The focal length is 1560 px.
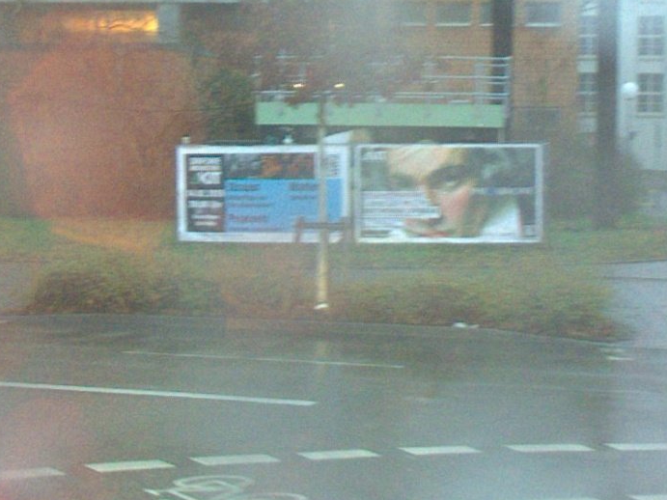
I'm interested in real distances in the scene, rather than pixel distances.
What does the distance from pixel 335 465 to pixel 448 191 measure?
1960 centimetres

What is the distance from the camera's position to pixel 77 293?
2036 cm

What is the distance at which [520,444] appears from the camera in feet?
34.0

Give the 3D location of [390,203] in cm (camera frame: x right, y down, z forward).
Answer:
(105, -83, 2873)

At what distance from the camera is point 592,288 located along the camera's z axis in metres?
18.5

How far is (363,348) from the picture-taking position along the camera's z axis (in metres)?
19.0

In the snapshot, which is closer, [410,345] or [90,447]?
[90,447]

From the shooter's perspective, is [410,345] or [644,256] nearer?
[410,345]

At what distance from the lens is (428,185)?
1134 inches

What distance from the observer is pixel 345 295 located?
63.4 feet

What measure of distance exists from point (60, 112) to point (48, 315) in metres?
24.9

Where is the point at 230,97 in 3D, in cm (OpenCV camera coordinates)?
(-293, -410, 4400)

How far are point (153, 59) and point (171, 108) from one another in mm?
1426

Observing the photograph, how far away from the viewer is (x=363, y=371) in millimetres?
19041

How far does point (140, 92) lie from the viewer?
44.2 metres

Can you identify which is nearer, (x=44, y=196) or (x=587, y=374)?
(x=587, y=374)

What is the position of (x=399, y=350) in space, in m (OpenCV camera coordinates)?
(0.80, 1.16, 18.95)

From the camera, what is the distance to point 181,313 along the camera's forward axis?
19860 mm

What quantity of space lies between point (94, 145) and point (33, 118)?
6.78 ft

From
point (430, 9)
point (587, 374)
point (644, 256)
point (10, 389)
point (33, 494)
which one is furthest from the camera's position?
point (430, 9)

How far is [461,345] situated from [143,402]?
715 cm

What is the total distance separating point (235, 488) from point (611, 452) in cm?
273

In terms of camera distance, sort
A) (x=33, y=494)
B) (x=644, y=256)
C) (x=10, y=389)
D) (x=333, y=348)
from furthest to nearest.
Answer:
(x=644, y=256), (x=333, y=348), (x=10, y=389), (x=33, y=494)
